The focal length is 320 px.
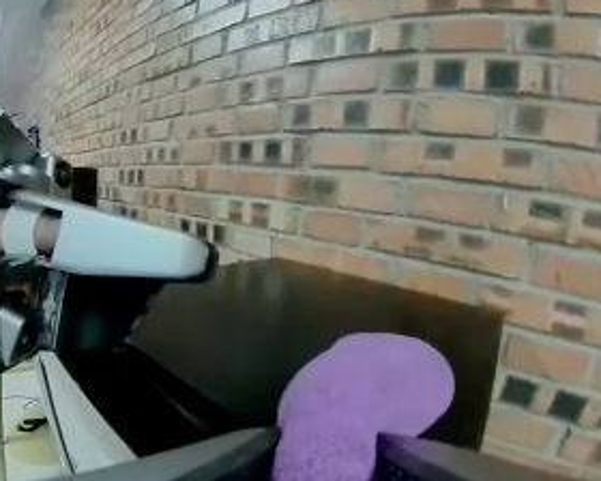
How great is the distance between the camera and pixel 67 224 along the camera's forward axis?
134mm

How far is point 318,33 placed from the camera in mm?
524

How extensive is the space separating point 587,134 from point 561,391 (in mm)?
344

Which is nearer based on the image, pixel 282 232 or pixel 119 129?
pixel 282 232

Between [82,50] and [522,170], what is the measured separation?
67.78 inches

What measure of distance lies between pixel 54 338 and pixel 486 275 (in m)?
0.47

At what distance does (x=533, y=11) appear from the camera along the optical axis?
1.067ft

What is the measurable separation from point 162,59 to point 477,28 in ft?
2.61

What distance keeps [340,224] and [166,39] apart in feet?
2.43

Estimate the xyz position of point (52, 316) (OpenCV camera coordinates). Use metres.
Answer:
(-0.151, 0.043, 0.168)

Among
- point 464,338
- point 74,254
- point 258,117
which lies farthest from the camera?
point 258,117

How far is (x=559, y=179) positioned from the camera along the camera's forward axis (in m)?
0.34

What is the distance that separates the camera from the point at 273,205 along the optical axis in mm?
614

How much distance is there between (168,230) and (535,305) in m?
0.44

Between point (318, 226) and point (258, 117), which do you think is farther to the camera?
point (258, 117)

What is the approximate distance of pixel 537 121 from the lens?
0.34m

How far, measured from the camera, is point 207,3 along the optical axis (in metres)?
0.70

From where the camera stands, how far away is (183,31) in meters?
0.75

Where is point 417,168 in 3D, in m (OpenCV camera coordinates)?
(0.167, -0.106, 0.446)

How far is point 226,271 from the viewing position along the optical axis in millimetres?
481

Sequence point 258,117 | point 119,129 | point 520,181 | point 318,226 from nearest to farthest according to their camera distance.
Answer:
point 520,181 < point 318,226 < point 258,117 < point 119,129

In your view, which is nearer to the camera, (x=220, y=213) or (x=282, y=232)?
(x=282, y=232)

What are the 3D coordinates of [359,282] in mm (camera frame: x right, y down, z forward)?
(90, 64, 485)
